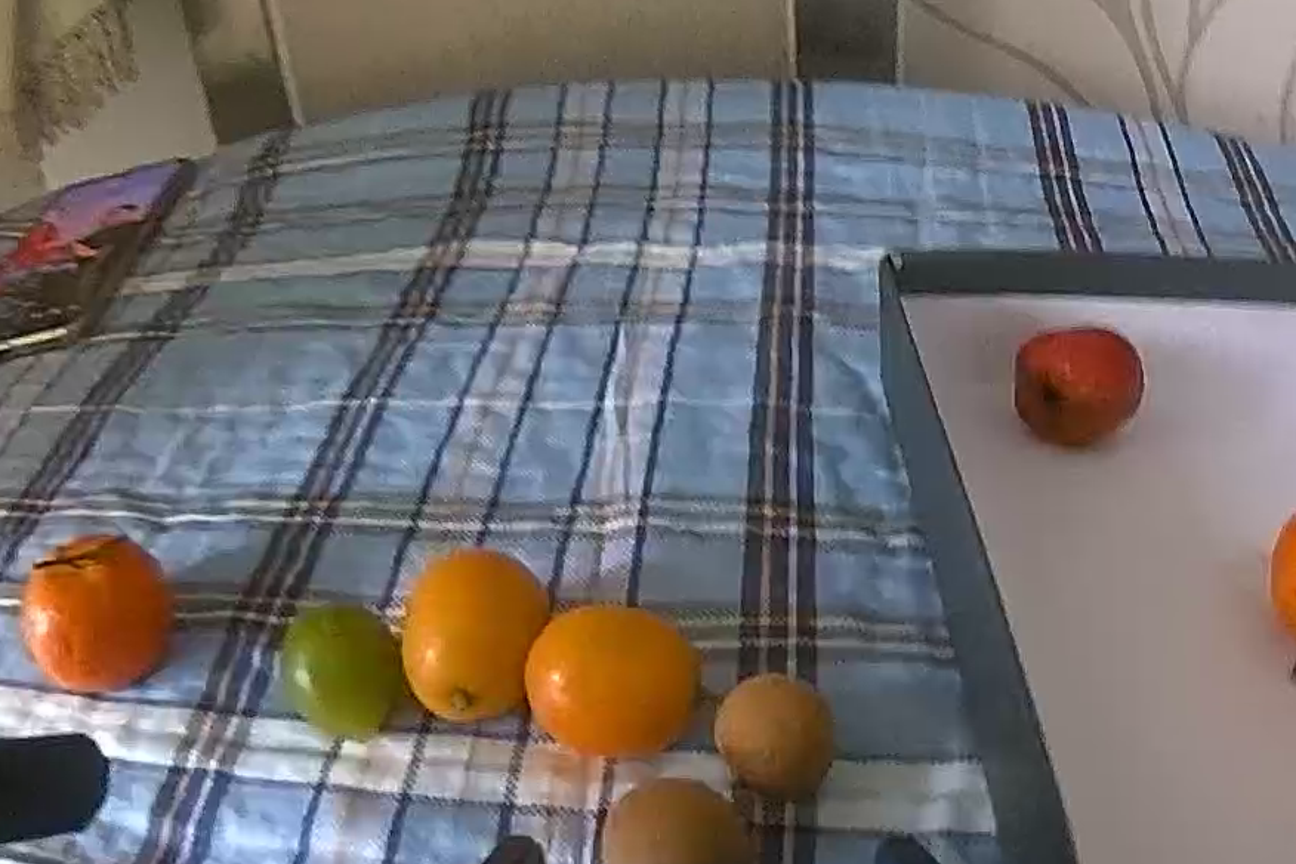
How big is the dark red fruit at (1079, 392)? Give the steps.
Actual size ≈ 3.2 cm
Edges: (1079, 327), (1079, 449)
Size in the image = 449 − 327 = 122 px
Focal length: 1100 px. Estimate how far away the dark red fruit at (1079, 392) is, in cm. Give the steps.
Depth = focal length × actual size / size in the image = 1100 × 3.2 / 122 = 28.9 cm
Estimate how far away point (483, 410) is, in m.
0.315
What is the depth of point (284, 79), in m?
0.542
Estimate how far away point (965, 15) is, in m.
0.530
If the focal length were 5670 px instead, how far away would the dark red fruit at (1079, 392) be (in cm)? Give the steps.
Depth = focal length × actual size / size in the image = 5670 × 3.2 / 122 = 148.7 cm
